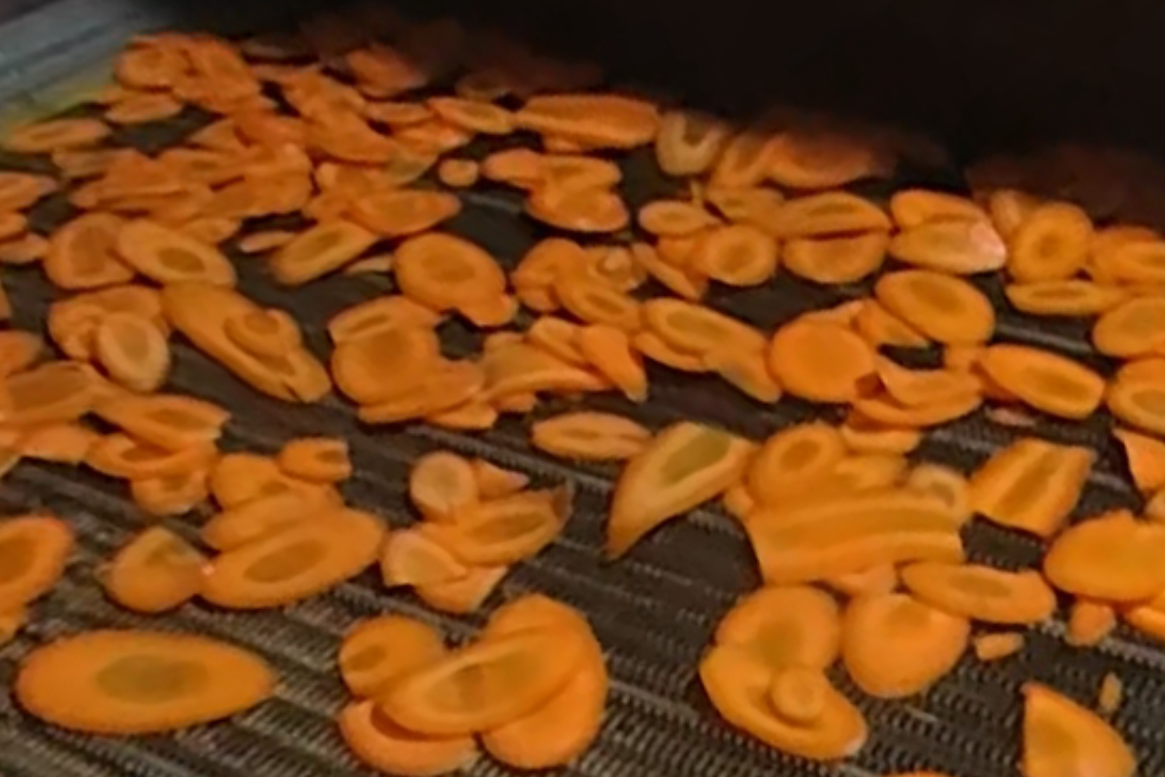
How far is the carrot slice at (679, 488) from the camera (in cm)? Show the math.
Edge pixels: (605, 533), (753, 445)
Actual size ≈ 8.4 cm
Size in pixels = √((753 − 605)² + (533 − 445)²) = 172 px
Focal length ≈ 1440 px
Distance from the camera = focal length × actual size ÷ size in pixels = 1440 × 8.4 ÷ 172 = 70.3 cm
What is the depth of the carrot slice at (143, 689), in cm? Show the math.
Edge pixels: (15, 682), (275, 682)
Actual size ≈ 10.9 cm
Size in pixels = 275 − 15 = 260 px
Distance from the camera = focal length × actual size ÷ size in pixels = 1440 × 10.9 ÷ 260 = 60.4 cm
